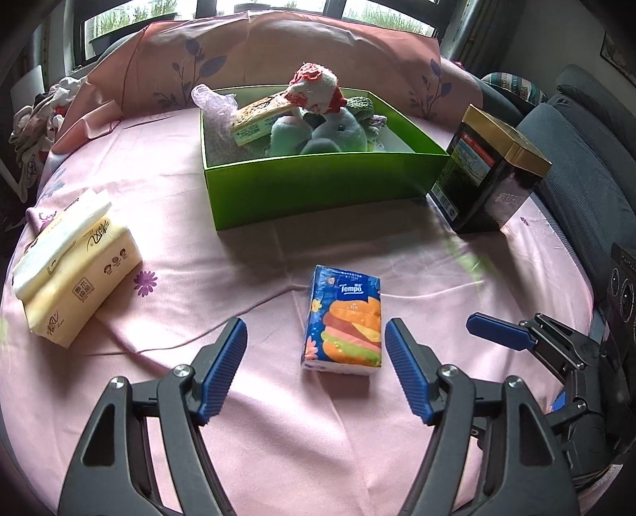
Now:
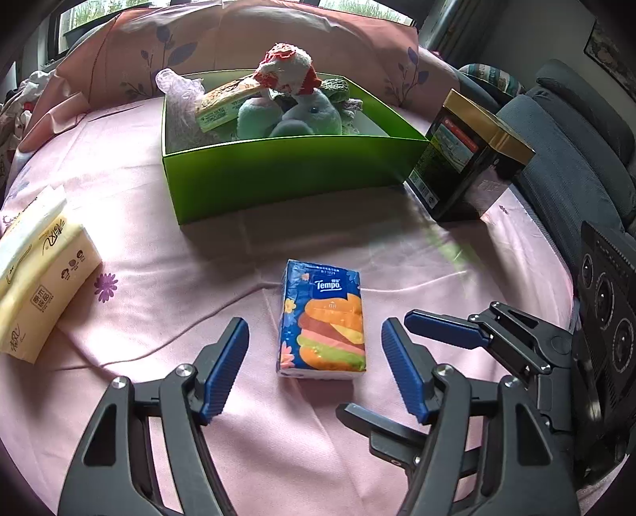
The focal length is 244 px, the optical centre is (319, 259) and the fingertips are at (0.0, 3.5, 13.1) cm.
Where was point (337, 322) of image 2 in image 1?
[358, 321]
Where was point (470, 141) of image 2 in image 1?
[487, 155]
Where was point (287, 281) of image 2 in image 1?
[314, 283]
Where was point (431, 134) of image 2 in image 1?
[452, 148]
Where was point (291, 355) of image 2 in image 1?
[315, 348]
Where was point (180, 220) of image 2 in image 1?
[217, 226]
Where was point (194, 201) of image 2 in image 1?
[231, 210]
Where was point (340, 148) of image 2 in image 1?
[366, 164]
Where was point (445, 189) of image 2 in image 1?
[465, 202]
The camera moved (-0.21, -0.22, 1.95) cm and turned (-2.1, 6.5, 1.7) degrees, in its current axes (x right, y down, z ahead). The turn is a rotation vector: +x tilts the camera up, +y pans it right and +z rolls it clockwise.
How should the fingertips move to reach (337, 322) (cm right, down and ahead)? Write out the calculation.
Same point in image 1: (358, 321)
Lens distortion: too large to triangulate
Estimated depth: about 14.0 cm
Right of the camera = (x - centre x) * depth / focal length = (337 - 319) * 14.0 / 244 = 1.0 cm
Down from the camera = (y - centre y) * depth / focal length = (322 - 259) * 14.0 / 244 = 3.6 cm
From the fingertips = (right, down, depth) - fingertips = (1.0, 3.6, 14.0) - (0.0, 3.5, 13.1) = (1.0, 0.1, 0.9) cm
If I closed now, would that point be between the fingertips? maybe
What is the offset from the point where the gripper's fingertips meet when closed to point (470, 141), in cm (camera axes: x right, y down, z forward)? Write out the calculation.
Same point in image 1: (487, 155)
Lens distortion: too large to triangulate
Estimated depth: about 19.9 cm
Right of the camera: about 16.0 cm
Down from the camera: about -12.6 cm
From the fingertips = (right, down, depth) - fingertips = (16.0, -12.6, 19.9) - (0.0, 3.5, 13.1) = (16.0, -16.1, 6.8) cm
If I closed now, would that point be between the fingertips? no
